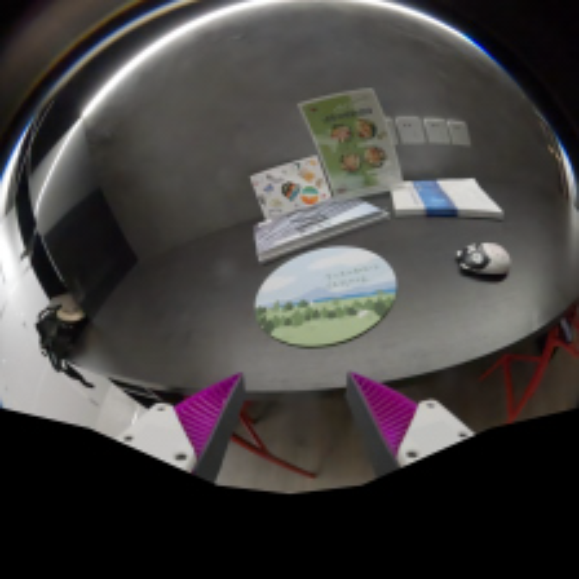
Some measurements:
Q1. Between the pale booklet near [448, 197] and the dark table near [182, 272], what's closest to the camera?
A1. The pale booklet

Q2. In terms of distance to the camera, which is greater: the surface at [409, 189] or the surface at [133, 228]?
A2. The surface at [133, 228]

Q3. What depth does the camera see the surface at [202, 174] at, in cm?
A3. 65.8 centimeters

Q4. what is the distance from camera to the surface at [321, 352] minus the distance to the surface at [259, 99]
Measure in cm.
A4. -23.8 centimeters

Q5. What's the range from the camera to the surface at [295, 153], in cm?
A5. 59.7 centimeters

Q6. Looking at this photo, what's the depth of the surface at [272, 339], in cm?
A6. 29.3 centimeters

